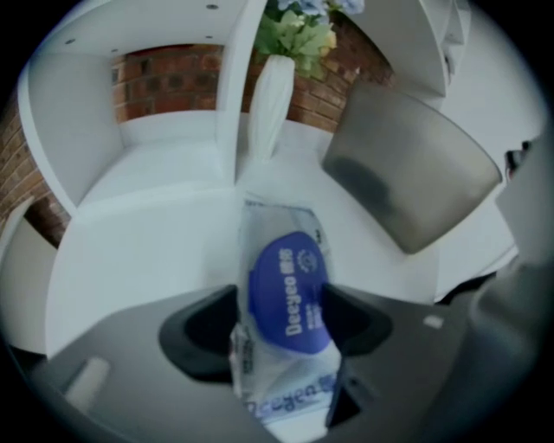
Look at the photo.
The spot at (205, 260) appears at a camera distance of 4.5 in.
From the spot at (326, 230) to the spot at (234, 160) it is 6.4 in.
Of the spot at (234, 160) and the spot at (192, 160), the one sitting further away is the spot at (192, 160).
The estimated distance from the spot at (192, 160) to the spot at (299, 279) is 10.1 in.
The z-distance from the camera to the spot at (194, 213) is 5.6 in.
The z-distance from the camera to the spot at (299, 279) is 3.7 in.
The spot at (364, 113) has a depth from the camera of 7.3 in.
The range from the camera to the spot at (326, 230) is 7.2 in.
